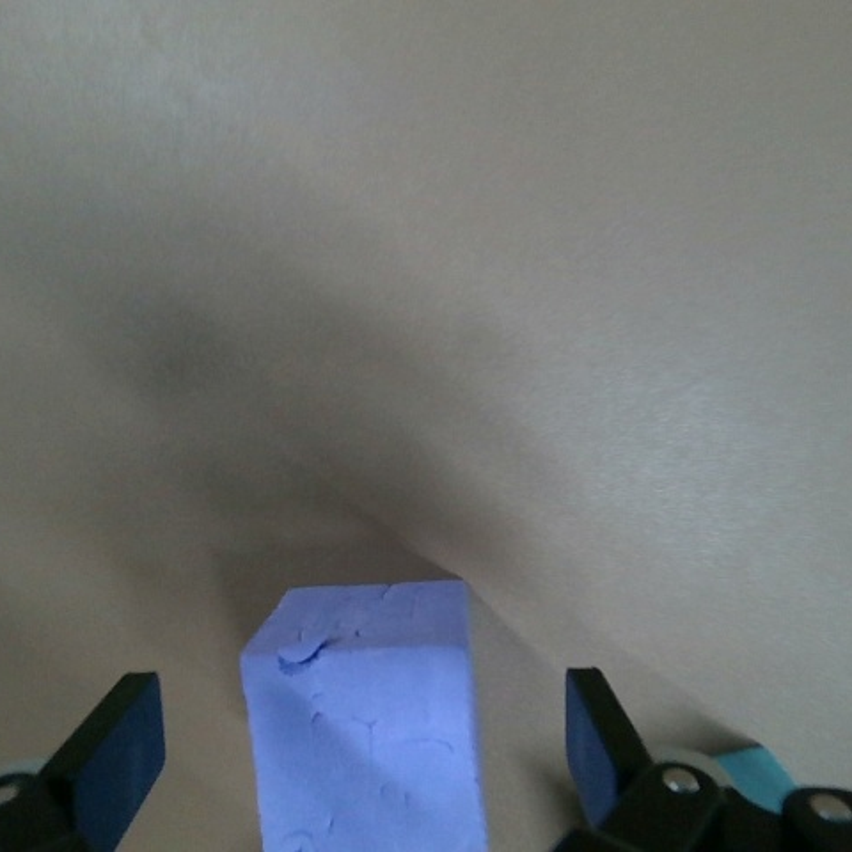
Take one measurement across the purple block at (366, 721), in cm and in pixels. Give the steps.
Real size ≈ 5.6 cm
Edge pixels: (251, 730), (474, 713)
Size in pixels = √((474 - 251)² + (730 - 713)²) = 224 px
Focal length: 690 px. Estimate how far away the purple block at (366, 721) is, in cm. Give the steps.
Depth = focal length · real size / size in pixels = 690 · 5.6 / 224 = 17.2 cm
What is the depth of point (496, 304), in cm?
22.5
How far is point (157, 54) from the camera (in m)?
0.226
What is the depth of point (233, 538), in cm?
23.9
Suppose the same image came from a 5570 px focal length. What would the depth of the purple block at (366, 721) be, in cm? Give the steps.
Depth = focal length · real size / size in pixels = 5570 · 5.6 / 224 = 139.2 cm
